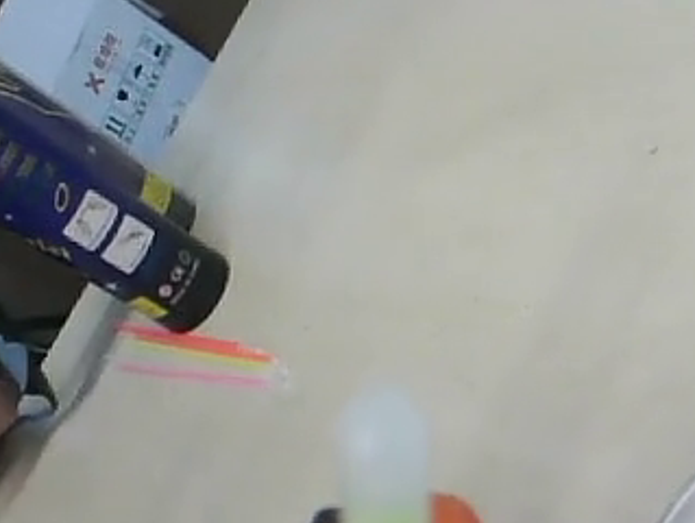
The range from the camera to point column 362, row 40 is 0.680 m.
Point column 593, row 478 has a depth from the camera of 0.391 m.
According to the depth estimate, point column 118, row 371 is 0.693 m from the camera.
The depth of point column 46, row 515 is 0.666 m.
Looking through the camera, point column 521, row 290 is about 0.465 m away.
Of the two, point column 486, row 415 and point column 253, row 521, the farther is point column 253, row 521.
